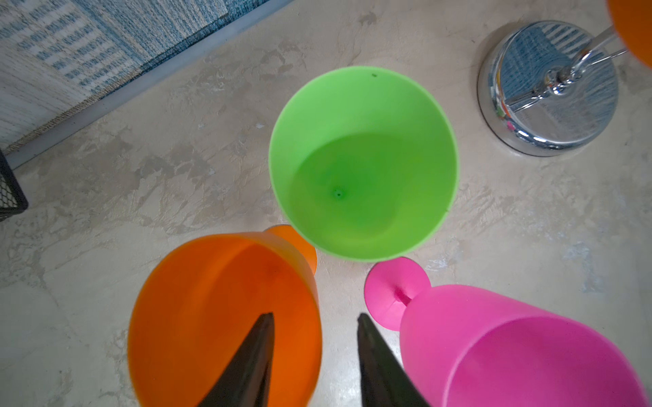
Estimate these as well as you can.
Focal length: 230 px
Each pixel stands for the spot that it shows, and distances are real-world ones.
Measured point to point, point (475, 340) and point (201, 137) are 30 cm apart.
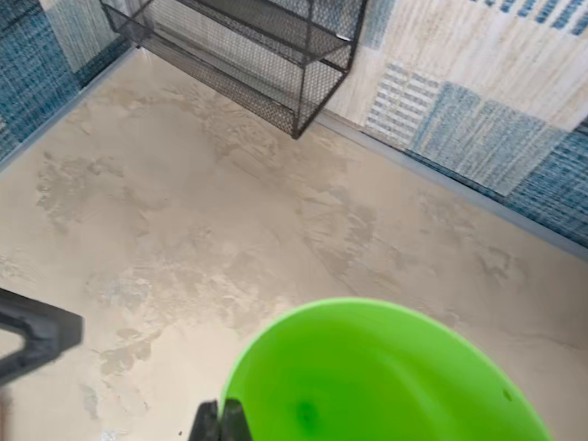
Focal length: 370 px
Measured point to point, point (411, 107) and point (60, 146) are 50 cm apart.
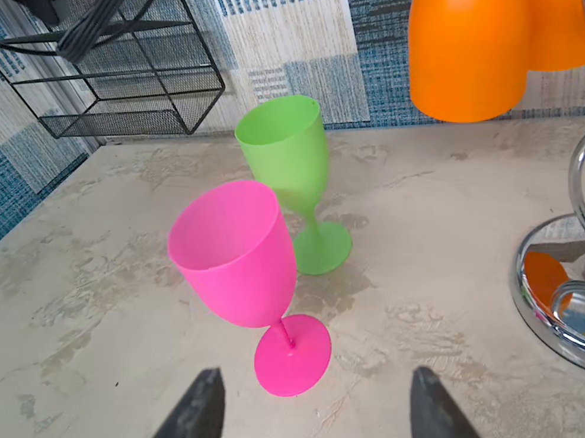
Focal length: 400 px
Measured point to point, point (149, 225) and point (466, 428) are 59 cm apart.
